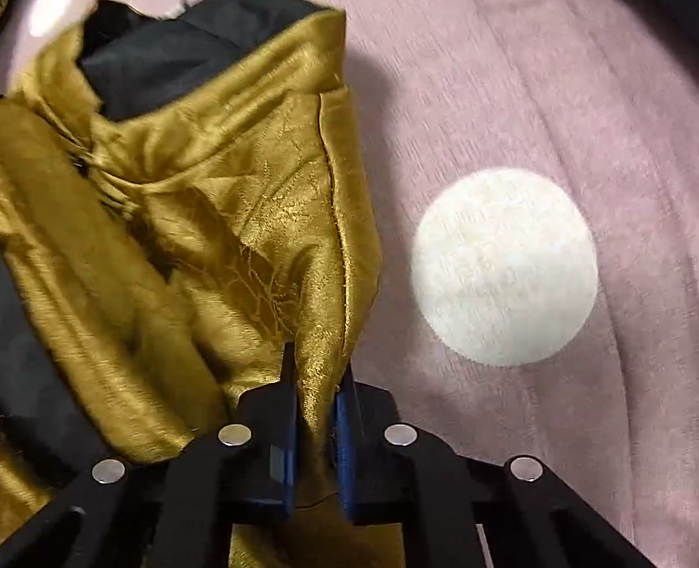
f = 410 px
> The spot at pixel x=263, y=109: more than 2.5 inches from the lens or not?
yes
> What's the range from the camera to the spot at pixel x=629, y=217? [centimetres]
10.7 centimetres
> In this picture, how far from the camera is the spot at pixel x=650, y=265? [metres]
0.105 metres
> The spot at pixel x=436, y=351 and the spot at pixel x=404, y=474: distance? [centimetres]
5.8 centimetres
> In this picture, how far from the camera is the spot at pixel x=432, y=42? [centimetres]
12.1 centimetres
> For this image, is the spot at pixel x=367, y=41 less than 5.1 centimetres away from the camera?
no
